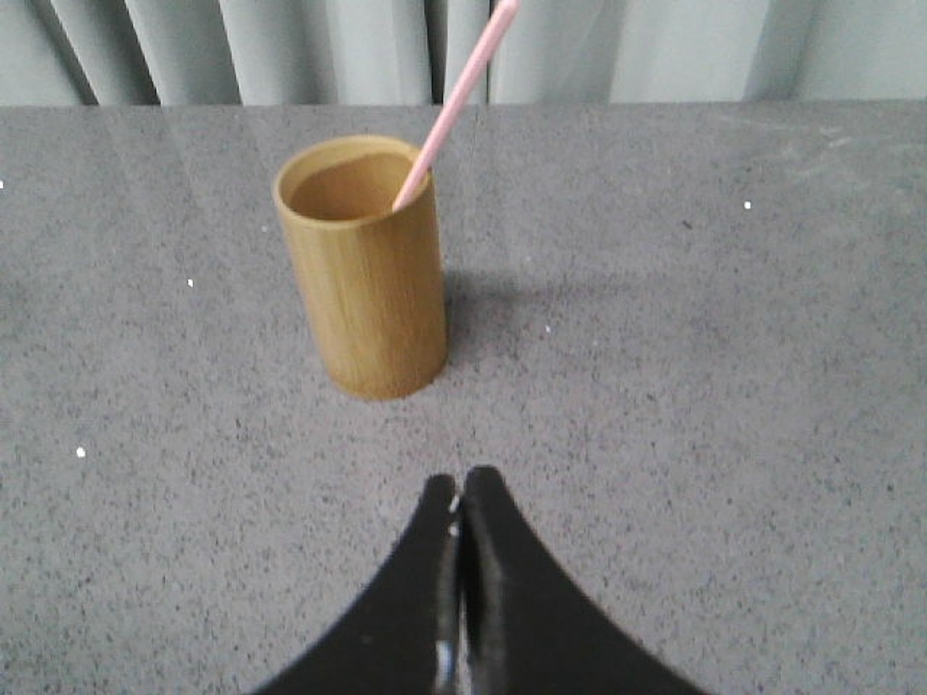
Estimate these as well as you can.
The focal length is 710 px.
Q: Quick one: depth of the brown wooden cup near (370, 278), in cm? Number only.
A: 35.5
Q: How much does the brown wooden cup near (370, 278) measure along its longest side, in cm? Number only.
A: 15.0
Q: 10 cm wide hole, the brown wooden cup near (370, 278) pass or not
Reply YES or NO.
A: YES
